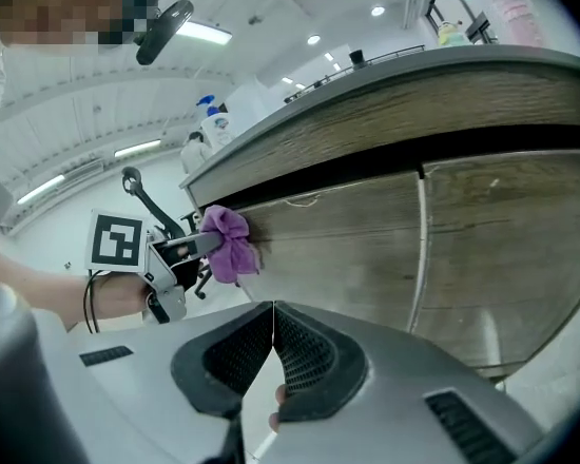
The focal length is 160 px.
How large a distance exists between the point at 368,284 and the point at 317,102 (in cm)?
22.9

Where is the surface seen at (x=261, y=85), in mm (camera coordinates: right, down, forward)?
(-517, -2917, 2446)

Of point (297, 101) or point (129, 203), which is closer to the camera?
point (297, 101)

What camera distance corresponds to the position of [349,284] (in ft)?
0.756

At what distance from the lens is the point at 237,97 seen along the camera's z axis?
2.689 m

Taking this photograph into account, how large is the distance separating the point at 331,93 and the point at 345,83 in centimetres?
1.5

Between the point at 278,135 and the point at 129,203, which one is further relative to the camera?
the point at 129,203

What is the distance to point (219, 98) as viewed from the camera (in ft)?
8.983

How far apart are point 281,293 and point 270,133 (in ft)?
0.982

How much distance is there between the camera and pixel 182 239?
18.7 centimetres

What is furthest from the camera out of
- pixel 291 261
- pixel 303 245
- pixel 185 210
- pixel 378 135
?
pixel 185 210

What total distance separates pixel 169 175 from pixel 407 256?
5.360 meters

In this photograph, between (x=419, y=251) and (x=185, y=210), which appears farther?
(x=185, y=210)

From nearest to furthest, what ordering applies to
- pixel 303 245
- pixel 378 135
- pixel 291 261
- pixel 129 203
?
pixel 378 135, pixel 303 245, pixel 291 261, pixel 129 203

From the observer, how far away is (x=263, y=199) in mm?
226

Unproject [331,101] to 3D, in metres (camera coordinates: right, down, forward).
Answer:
(0.040, -0.115, 0.117)

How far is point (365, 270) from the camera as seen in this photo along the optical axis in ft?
0.669

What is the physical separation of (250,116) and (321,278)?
3.788 meters

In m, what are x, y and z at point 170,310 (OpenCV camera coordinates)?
(-0.147, 0.102, 0.159)

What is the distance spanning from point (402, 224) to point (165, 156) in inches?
216.69

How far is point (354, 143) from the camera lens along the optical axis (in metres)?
0.130

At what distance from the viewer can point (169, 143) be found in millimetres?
3437

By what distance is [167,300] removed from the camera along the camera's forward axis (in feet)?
0.519
